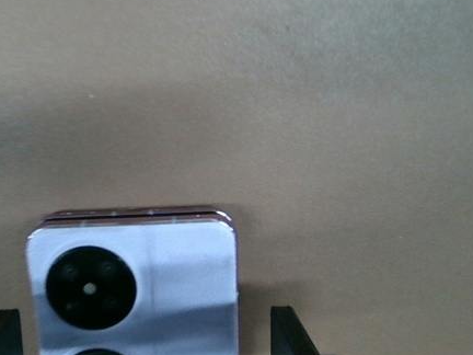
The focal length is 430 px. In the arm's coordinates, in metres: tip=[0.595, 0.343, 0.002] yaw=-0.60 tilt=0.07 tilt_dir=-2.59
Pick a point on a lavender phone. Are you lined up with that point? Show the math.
Lavender phone: pixel (134, 318)
Spot straight below the gripper: (146, 314)
Offset right in the image ≈ -0.003 m
Offset up in the image ≈ 0.008 m
Image right, in the arm's axes = (cos(yaw), sin(yaw)) = (cos(-0.60), sin(-0.60)) = (0.825, -0.565)
Image up, in the arm's axes = (-sin(yaw), cos(yaw)) = (0.565, 0.825)
Move = offset right × image right + offset up × image up = -0.003 × (0.825, -0.565) + 0.008 × (0.565, 0.825) = (0.002, 0.008) m
Goal = tip + move = (0.595, 0.343) + (0.002, 0.008) = (0.597, 0.351) m
Distance to move = √(0.002² + 0.008²) = 0.008 m
Lined up (within 0.02 m)? 0.008 < 0.02, so yes
